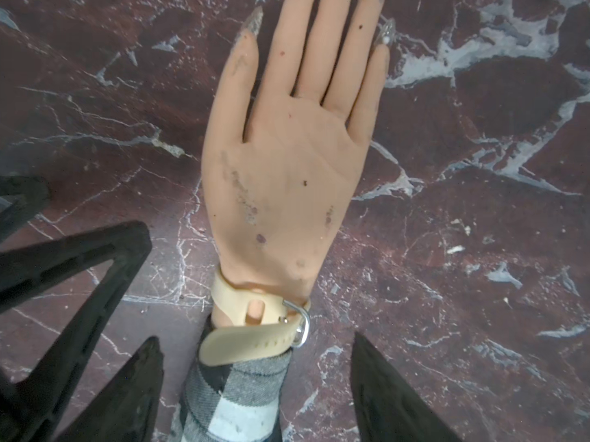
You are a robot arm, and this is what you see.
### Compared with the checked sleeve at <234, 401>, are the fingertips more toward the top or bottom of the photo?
Top.

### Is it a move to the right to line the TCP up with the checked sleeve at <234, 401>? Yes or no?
No.

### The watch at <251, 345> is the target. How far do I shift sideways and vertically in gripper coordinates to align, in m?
0.002 metres left, 0.029 metres down.

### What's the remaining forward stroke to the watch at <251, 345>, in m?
0.023 metres.

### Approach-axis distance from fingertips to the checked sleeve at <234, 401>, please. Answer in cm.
1.9 centimetres.

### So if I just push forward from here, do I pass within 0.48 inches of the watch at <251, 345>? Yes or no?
No.

